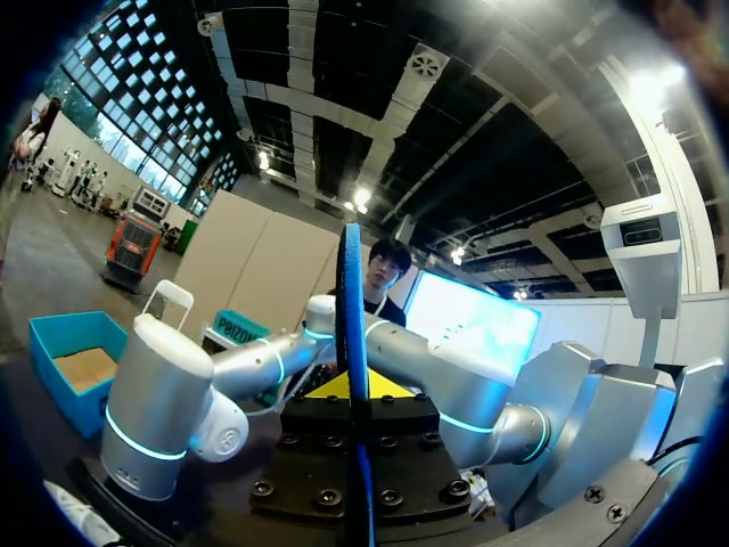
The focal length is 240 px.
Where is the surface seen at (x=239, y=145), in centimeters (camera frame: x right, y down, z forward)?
(-484.7, -529.6, 755.0)

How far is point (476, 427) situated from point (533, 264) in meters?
8.805

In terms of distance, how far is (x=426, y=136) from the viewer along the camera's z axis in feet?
16.863

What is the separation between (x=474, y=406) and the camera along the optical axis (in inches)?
10.25

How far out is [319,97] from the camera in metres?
4.997

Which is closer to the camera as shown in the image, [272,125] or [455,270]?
[272,125]

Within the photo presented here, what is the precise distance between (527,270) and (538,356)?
28.188ft

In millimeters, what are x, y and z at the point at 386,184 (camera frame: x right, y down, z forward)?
(764, -3006, 7167)

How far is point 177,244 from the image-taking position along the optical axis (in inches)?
228.18

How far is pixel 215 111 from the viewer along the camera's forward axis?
19.018 feet

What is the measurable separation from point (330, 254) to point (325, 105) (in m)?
5.330

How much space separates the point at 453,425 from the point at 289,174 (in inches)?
378.94

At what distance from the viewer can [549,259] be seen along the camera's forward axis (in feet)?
20.132

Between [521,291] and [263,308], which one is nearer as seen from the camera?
[263,308]

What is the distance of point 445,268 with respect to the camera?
8.837 metres

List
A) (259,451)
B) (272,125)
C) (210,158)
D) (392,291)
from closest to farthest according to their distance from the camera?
(259,451) < (392,291) < (272,125) < (210,158)

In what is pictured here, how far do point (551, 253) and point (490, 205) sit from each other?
267.8cm

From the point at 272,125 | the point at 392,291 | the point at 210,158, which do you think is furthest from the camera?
the point at 210,158

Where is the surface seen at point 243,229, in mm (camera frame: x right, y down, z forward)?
(-1231, -513, 2237)

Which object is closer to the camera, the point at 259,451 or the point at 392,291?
the point at 259,451

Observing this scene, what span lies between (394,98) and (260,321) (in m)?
5.505

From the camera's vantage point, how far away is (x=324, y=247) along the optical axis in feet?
7.325

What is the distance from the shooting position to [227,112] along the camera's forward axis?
6.161 m
